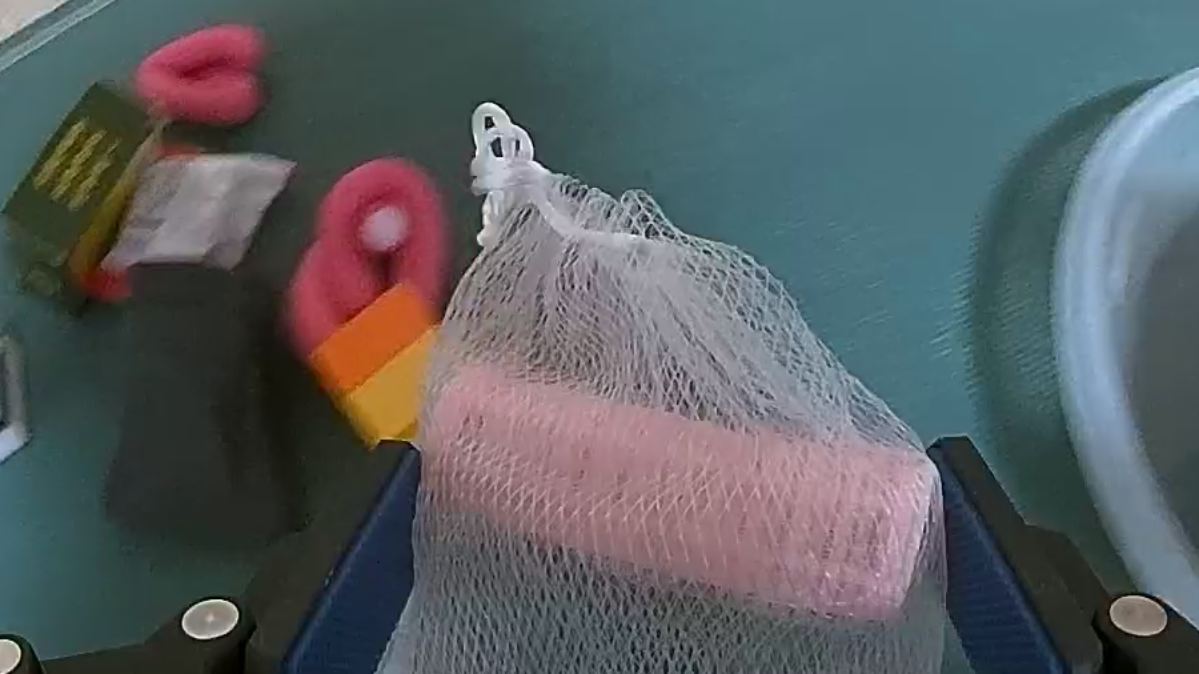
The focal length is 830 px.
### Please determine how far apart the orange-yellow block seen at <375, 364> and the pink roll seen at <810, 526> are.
0.135 m.

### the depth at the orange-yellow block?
0.199 m.

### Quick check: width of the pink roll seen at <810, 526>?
0.022 m.

